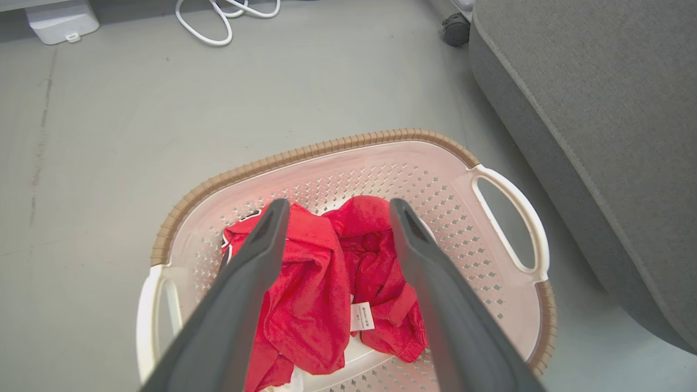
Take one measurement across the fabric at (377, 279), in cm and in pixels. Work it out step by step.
Physical size ≈ 17.6 cm
Edges: (352, 198), (402, 359)
Size in the image = √((402 − 352)² + (359 − 198)²) = 169 px
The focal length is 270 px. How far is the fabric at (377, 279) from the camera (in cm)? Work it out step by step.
Distance = focal length × physical size / size in the image = 270 × 17.6 / 169 = 28.1 cm
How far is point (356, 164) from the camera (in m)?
0.28
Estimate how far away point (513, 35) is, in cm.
35.7
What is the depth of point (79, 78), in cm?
39.7
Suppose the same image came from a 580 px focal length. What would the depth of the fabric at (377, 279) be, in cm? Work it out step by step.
Distance = focal length × physical size / size in the image = 580 × 17.6 / 169 = 60.4 cm
